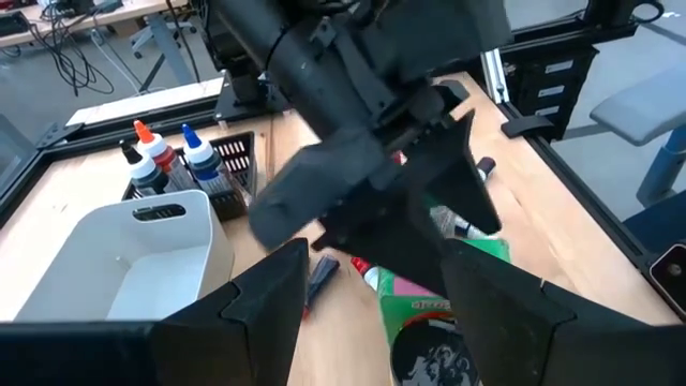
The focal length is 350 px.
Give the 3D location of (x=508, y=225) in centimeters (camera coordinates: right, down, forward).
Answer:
(16.6, 3.0, 35.4)

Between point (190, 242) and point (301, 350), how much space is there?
0.182 meters

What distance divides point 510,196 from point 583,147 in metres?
1.419

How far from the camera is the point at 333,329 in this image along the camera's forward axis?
0.307 metres

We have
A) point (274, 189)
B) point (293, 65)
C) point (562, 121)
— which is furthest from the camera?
point (562, 121)

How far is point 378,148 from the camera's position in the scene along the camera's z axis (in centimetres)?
13.2

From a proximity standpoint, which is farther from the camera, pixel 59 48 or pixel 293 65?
pixel 59 48

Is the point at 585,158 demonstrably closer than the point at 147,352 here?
No

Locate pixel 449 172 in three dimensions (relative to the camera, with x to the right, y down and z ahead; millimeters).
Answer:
(68, -16, 226)

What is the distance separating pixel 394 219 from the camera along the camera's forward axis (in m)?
0.151

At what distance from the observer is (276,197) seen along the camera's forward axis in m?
0.125

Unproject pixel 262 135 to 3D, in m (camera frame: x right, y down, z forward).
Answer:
(-0.130, -0.094, 0.540)

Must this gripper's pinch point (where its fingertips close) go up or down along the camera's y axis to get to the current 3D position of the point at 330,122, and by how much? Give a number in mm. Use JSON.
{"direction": "up", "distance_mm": 56}

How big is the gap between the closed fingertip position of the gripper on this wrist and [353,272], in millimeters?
241

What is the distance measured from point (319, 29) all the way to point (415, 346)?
0.165 m

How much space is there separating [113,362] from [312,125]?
0.160 metres

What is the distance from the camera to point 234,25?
179mm

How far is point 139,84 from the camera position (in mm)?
2824

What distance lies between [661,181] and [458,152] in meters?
0.751

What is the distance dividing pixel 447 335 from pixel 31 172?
68.1 cm

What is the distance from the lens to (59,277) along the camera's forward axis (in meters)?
0.309

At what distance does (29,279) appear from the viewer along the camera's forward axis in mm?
409

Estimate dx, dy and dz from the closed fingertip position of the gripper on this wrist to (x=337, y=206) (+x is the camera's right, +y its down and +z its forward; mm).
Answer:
(-13, -15, 24)

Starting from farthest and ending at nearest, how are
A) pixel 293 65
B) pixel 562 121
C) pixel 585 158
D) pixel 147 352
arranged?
pixel 585 158 > pixel 562 121 > pixel 293 65 > pixel 147 352

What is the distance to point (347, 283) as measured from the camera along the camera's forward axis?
33.6 cm

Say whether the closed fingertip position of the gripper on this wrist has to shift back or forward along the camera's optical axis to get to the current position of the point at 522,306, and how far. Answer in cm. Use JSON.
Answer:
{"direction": "back", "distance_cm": 4.4}
